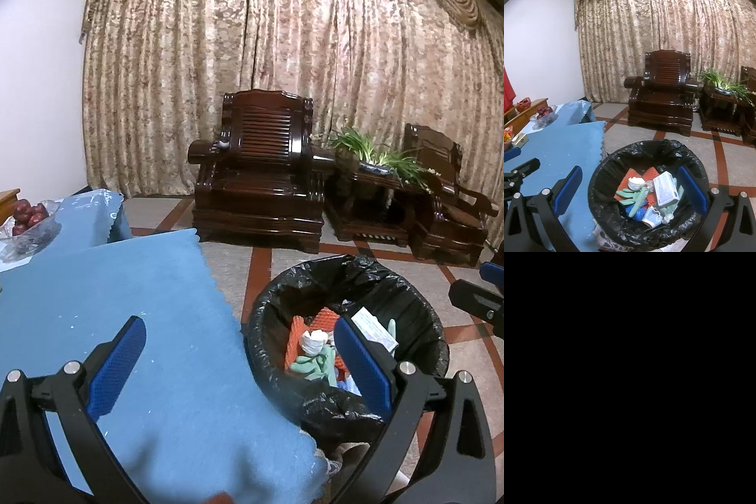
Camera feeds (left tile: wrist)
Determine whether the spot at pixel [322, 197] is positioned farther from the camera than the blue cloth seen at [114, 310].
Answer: Yes
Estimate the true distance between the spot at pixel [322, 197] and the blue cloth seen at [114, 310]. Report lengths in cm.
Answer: Roughly 121 centimetres
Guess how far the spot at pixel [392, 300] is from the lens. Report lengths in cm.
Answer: Roughly 40 centimetres
